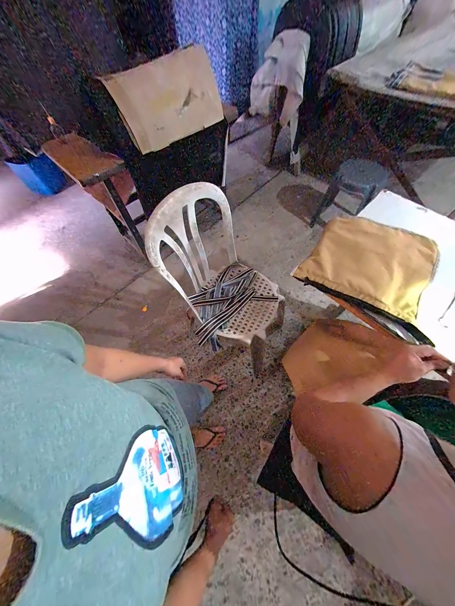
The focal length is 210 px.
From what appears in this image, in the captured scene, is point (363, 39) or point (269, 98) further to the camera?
point (269, 98)

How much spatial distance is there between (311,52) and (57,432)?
213.9 centimetres

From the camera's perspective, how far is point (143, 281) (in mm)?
1696

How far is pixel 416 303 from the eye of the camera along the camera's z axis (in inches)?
24.35

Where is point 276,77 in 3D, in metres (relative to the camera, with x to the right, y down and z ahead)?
(0.364, -1.662, 1.548)

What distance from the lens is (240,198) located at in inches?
83.15

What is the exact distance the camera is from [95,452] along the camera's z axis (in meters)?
0.196

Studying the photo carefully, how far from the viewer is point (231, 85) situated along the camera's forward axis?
200.5 cm

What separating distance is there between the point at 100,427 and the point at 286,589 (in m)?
1.291

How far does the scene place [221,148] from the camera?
4.576 ft

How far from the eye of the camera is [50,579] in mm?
144

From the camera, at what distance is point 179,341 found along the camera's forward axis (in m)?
1.362

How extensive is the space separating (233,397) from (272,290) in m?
0.660

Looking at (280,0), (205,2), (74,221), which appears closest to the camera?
(205,2)

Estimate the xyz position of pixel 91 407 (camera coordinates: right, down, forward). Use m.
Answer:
(-0.139, 0.106, 0.214)

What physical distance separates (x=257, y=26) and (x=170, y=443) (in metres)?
2.825

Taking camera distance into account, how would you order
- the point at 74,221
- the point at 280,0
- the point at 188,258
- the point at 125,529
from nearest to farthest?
the point at 125,529 < the point at 188,258 < the point at 280,0 < the point at 74,221

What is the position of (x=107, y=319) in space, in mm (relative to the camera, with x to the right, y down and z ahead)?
(-849, 119, 1486)

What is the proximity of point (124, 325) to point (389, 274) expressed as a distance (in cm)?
147.2

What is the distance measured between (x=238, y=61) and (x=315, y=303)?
7.413 feet

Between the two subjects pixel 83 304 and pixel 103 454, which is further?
pixel 83 304

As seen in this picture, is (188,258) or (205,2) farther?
(205,2)

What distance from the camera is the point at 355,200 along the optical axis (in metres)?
1.685
